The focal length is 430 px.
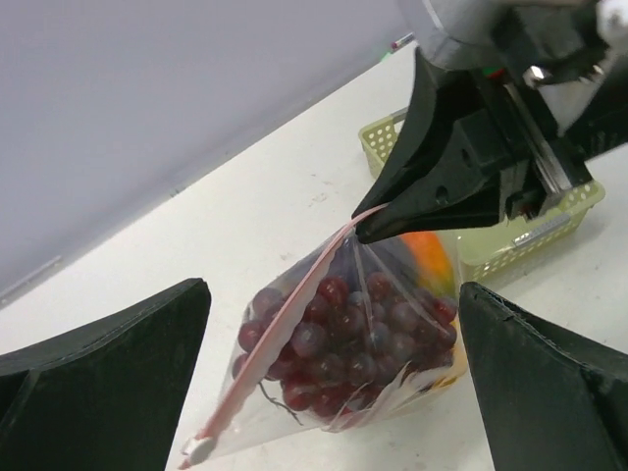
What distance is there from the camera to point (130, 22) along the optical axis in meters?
0.62

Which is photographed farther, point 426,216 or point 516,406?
point 426,216

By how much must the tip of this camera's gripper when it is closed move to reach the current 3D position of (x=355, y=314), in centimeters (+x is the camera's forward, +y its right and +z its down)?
(10.5, 1.9, 2.9)

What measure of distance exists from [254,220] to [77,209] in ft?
1.00

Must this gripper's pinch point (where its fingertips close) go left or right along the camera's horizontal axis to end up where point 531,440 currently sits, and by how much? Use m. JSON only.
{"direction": "right", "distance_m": 0.040}

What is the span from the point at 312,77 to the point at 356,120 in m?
0.16

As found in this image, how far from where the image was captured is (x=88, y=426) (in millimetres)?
85

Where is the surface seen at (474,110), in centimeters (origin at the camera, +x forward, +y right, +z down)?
(17.0, 6.6, -5.2)

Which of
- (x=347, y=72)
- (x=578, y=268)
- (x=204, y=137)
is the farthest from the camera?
(x=347, y=72)

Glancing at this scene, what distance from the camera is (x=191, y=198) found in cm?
77.4

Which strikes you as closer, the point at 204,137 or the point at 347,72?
the point at 204,137

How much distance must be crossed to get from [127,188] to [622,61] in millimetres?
772

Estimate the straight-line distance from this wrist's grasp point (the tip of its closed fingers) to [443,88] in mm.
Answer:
86

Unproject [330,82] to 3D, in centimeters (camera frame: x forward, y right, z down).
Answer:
(89.8, 3.6, -32.1)

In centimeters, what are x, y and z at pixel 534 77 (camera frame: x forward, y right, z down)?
(10.1, 5.5, -3.9)

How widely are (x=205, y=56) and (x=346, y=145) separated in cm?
27.7

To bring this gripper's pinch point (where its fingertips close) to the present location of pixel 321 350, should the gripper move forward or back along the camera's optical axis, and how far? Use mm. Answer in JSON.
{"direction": "forward", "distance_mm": 94}

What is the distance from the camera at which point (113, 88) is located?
658 mm

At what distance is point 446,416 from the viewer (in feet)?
1.52

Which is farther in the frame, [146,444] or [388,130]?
[388,130]

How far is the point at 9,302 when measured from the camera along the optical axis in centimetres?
73.1

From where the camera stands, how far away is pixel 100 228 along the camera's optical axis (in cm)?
77.8

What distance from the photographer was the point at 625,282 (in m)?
0.50

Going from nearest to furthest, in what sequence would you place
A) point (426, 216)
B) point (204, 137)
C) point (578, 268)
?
point (426, 216) < point (578, 268) < point (204, 137)

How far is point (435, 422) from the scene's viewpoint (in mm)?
464

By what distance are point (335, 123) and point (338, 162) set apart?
0.11m

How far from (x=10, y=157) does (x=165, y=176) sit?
23.3 centimetres
